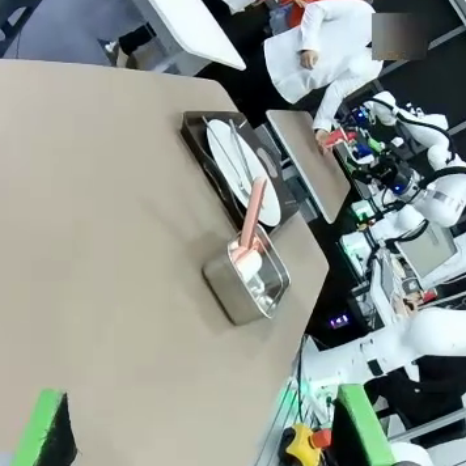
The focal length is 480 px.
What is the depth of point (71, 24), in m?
2.667
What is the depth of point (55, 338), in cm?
41.8
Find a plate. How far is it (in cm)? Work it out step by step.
Location: (219, 132)
Edges: (214, 119), (275, 226)
Apparent size = sqrt((275 - 214)^2 + (226 - 119)^2) = 123 px
Actual size ≈ 26.1 cm
Distance from the camera = focal length * actual size / apparent size = 480 * 26.1 / 123 = 101.9 cm
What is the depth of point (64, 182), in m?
0.524
